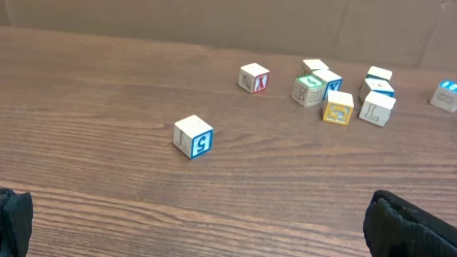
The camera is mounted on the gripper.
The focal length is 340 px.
**If the green-faced cube at <309, 86> and the white-sided cube at <192, 131> got mixed up and traded places, where would the green-faced cube at <309, 86> sit relative to the white-sided cube at <192, 131> afterward, left or right?**
left

**Rotate the picture so its left edge becomes the top. Is the white-sided cube at <192, 131> now above or below the green-faced cube at <309, 86>?**
above

**Does a band rising from the image's bottom edge touch the pale cube at <254, 74> before it touches the white-sided cube at <192, 131>?**
no

